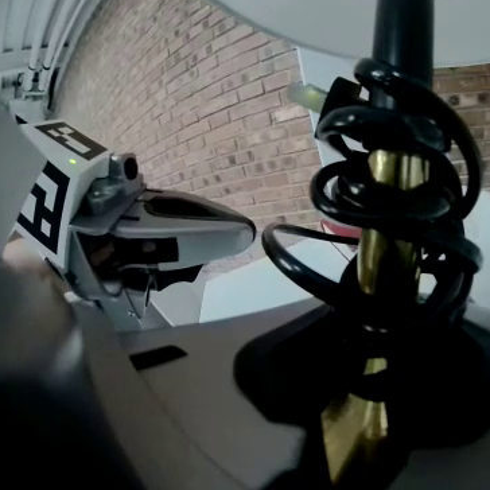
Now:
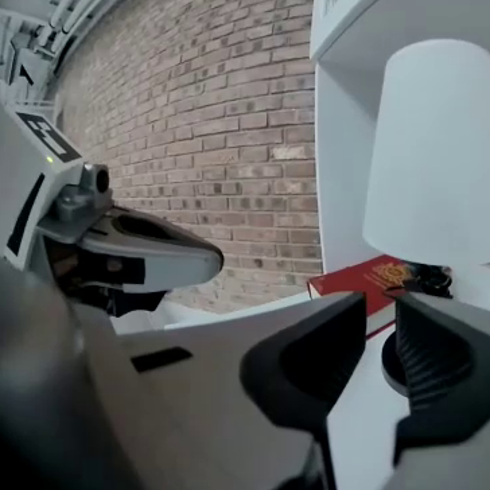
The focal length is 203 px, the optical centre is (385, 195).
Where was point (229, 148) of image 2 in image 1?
[234, 121]
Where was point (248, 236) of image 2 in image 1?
[268, 197]
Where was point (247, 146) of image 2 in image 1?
[249, 115]
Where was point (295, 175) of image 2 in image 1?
[299, 133]
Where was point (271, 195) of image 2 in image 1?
[281, 156]
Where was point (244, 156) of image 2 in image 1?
[249, 125]
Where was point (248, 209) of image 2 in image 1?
[263, 172]
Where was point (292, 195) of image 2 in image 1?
[300, 152]
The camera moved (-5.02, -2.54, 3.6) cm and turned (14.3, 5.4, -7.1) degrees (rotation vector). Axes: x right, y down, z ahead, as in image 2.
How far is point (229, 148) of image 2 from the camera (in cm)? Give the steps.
In image 1: (234, 121)
Lens distortion: too large to triangulate
Depth by eye ≈ 62.3 cm
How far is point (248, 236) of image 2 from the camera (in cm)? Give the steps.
In image 1: (268, 197)
Lens distortion: too large to triangulate
Depth by eye ≈ 67.5 cm
